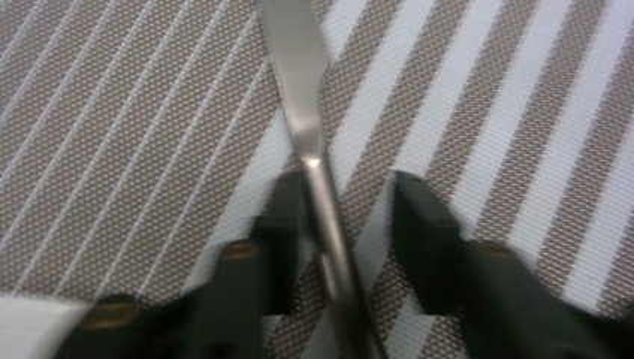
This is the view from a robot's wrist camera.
**Point to a knife.**
(311, 112)

**dist the point at (169, 111) to the point at (126, 59)? (Unit: centimetres) Roughly is fine. Don't use digits.**
Three centimetres.

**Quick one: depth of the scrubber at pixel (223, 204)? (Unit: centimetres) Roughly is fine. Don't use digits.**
Not in the image.

**please estimate depth for the point at (607, 268)
(Unit: centimetres) Roughly is fine. Don't use digits.**
Eleven centimetres.

